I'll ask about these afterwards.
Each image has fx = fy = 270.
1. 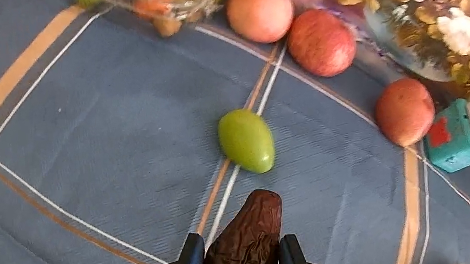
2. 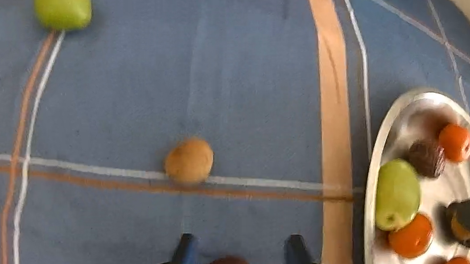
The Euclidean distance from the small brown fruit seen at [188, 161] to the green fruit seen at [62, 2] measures 14 centimetres.
